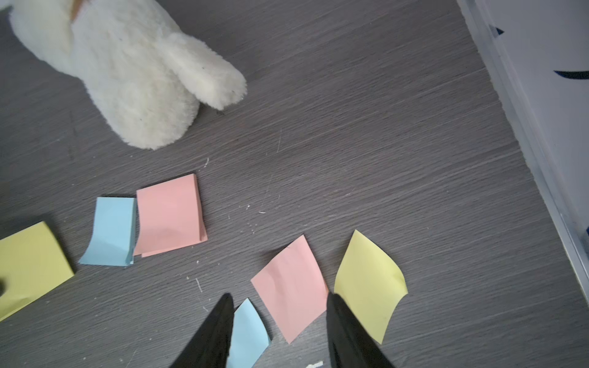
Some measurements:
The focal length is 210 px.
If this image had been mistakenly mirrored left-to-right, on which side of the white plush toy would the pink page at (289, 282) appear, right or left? left
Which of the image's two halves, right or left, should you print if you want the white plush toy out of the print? right
